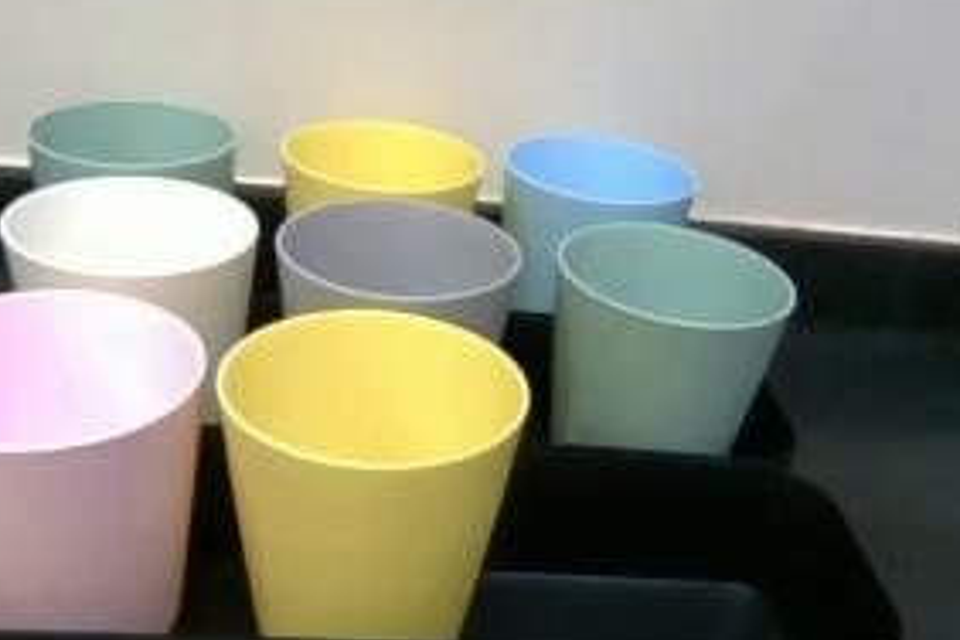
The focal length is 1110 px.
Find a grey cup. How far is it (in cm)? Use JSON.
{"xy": [372, 253], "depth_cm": 36.8}
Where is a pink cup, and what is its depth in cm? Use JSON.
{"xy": [39, 382], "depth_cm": 28.9}
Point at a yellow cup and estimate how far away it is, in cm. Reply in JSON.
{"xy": [372, 400], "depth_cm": 29.3}
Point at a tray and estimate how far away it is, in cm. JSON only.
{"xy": [682, 621], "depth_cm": 34.1}
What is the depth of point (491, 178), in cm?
47.4
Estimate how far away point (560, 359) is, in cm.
35.7
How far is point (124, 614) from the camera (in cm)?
28.1
